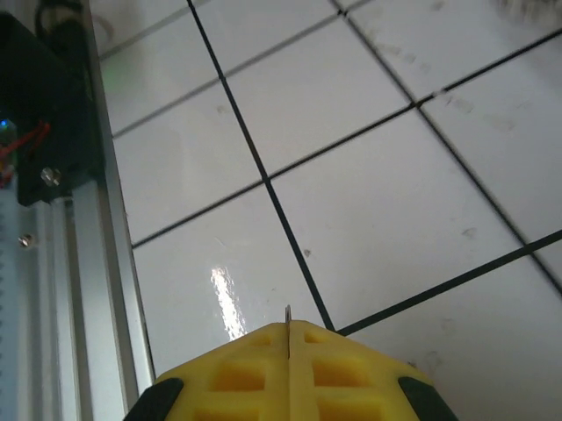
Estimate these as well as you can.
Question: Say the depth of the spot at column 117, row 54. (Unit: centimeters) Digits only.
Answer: 31

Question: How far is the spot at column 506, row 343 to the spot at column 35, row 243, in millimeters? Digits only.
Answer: 294

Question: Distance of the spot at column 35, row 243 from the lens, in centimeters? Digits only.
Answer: 25

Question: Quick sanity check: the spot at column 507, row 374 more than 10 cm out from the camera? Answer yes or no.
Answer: Yes.

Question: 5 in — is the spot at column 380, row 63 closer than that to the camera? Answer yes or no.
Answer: No.

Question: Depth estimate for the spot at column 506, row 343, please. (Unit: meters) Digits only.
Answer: 0.15

